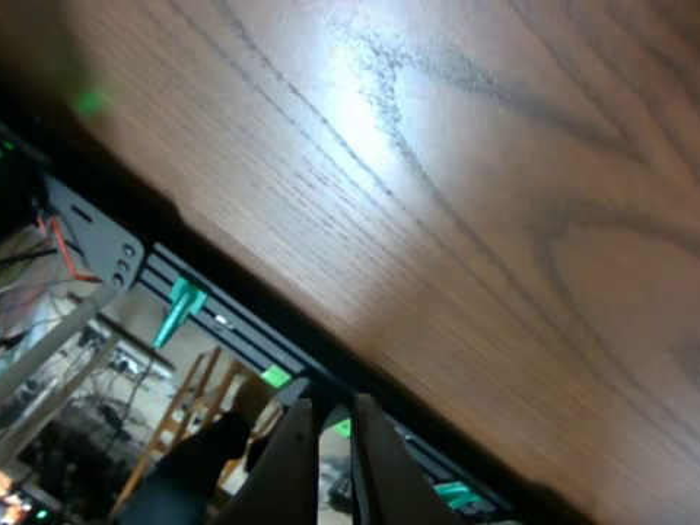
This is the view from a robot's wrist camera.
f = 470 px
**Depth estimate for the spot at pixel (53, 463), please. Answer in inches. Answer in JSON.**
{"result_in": 101.0}

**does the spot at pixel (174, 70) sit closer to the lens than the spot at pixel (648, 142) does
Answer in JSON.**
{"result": false}

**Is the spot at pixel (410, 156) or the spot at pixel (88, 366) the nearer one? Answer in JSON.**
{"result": "spot at pixel (410, 156)"}

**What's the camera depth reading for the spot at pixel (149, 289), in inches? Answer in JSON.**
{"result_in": 12.6}

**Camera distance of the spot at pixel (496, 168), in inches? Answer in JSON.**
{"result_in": 7.9}

